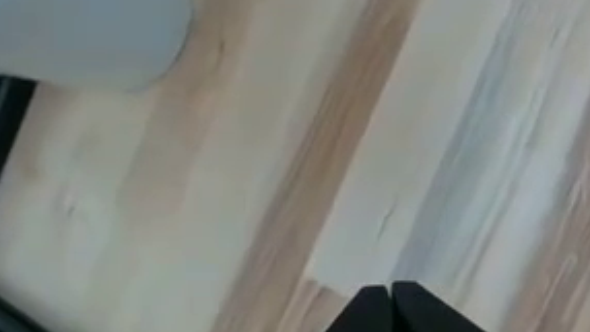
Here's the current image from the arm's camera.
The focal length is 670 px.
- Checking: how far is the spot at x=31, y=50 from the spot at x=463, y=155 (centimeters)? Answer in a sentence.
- Measured in 3D, the distance from the spot at x=31, y=50 to the spot at x=463, y=155 is 21.0 cm.
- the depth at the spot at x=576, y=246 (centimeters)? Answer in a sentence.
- The spot at x=576, y=246 lies at roughly 29.6 cm from the camera.
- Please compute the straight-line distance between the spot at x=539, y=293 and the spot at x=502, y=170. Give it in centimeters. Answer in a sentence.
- The direct distance between the spot at x=539, y=293 and the spot at x=502, y=170 works out to 6.0 cm.
